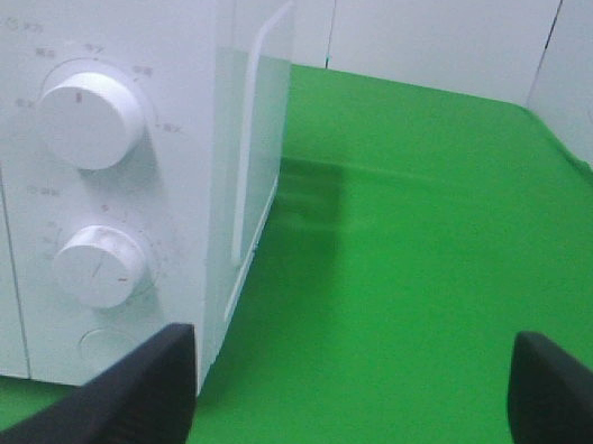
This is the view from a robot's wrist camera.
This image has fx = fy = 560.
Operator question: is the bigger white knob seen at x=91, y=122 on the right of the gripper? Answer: No.
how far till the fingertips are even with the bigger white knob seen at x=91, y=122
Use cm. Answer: 12.4 centimetres.
